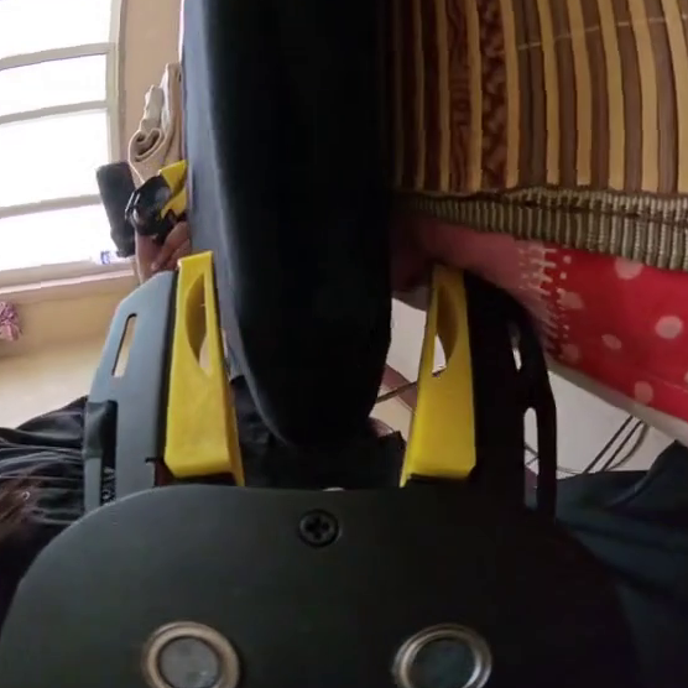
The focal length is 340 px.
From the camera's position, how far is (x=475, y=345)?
0.085 meters

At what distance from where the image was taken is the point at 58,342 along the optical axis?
1.377 meters

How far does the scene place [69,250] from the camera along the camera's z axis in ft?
4.210

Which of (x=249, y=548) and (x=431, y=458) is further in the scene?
(x=431, y=458)

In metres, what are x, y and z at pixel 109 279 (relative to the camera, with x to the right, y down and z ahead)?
(-1.058, -0.246, 1.312)

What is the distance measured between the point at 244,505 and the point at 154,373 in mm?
42

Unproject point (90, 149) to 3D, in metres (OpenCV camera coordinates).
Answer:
(-1.165, -0.827, 1.121)

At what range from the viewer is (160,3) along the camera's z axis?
803 mm

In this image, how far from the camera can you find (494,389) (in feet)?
0.256

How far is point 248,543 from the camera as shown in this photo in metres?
0.049

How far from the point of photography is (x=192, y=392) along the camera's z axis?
2.92 inches

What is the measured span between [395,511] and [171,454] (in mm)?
45

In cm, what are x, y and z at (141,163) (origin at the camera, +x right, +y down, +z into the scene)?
(-41.4, -34.8, 55.3)

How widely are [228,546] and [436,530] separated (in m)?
0.032

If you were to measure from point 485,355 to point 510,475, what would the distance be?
30mm

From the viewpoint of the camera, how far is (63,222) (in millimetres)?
1211

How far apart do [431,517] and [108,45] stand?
1880 millimetres

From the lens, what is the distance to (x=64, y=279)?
130.8 cm
